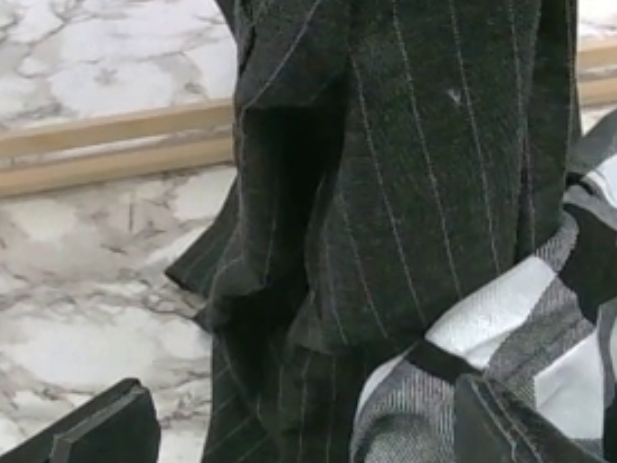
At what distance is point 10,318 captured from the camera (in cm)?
47.5

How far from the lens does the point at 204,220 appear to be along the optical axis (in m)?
0.51

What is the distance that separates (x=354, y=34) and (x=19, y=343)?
13.36 inches

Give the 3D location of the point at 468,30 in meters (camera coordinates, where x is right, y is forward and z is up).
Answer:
(0.033, 0.181, 0.041)

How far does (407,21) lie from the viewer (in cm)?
17.9

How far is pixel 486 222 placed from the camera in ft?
0.71

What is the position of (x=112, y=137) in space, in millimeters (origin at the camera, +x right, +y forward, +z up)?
(-111, 509, 53)

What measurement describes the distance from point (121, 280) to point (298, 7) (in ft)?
1.08

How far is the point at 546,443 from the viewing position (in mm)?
105

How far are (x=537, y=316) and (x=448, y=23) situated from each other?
0.09m

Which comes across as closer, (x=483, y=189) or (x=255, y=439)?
(x=483, y=189)

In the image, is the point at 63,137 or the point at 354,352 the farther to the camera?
the point at 63,137

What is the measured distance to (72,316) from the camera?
1.554ft

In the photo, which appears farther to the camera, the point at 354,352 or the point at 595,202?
the point at 595,202

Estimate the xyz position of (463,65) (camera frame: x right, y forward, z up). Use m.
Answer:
(0.033, 0.186, 0.035)

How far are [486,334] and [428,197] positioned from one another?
0.146 feet

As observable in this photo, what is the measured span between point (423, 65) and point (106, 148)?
377mm

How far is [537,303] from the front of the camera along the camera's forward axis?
0.756 ft

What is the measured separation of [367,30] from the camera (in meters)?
0.18

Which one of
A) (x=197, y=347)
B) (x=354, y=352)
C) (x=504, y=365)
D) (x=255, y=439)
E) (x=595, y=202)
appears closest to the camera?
(x=504, y=365)

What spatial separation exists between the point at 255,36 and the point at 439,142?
47 millimetres

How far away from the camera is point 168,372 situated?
0.45 m

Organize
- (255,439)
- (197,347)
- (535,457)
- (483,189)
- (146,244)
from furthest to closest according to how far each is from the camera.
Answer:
(146,244) → (197,347) → (255,439) → (483,189) → (535,457)
